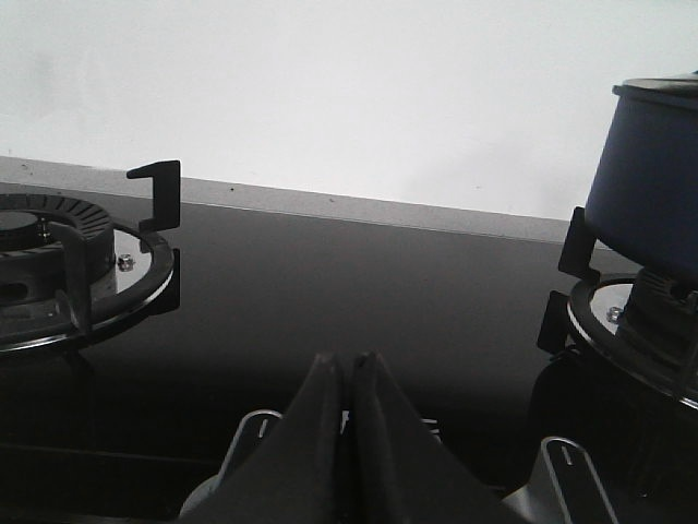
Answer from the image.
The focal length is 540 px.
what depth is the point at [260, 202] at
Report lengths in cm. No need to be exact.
52
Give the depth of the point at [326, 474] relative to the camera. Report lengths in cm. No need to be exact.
7
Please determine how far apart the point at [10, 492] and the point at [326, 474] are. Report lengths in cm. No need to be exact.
17
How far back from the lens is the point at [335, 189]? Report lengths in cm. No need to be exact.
57
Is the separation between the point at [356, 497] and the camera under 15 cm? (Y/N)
Y
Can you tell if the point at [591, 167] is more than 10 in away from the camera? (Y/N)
Y
